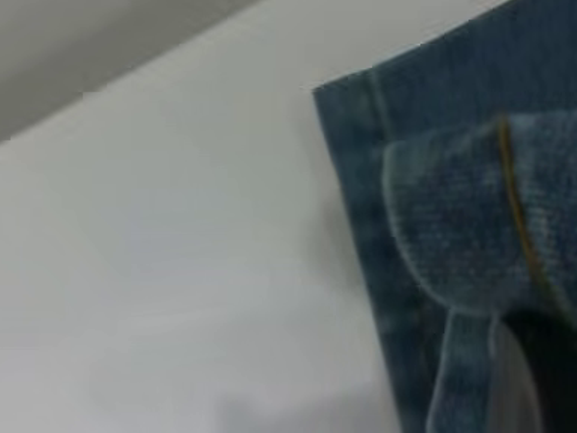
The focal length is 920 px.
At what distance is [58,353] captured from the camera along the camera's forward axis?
278 mm

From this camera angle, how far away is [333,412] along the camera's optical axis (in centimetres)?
26.2

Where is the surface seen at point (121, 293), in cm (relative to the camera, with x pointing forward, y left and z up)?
(27.7, 5.0, -2.3)

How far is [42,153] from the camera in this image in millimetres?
287

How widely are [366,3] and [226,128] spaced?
5.6 cm

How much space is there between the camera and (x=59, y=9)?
0.981ft

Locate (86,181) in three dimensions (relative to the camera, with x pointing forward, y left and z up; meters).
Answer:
(0.284, 0.063, 0.011)

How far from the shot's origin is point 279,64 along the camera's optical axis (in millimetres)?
278

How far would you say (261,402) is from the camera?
0.266m

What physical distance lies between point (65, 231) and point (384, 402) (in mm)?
109

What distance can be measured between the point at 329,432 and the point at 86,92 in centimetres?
12.7

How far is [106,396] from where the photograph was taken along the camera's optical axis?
27.4cm

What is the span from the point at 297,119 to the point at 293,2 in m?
0.037

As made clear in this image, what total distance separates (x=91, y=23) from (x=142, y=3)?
0.059 ft

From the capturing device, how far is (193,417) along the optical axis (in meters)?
0.269

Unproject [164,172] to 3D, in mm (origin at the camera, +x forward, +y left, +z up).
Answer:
(280, 38, 13)

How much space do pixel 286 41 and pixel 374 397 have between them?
10.8 centimetres

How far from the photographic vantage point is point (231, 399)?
26.7cm
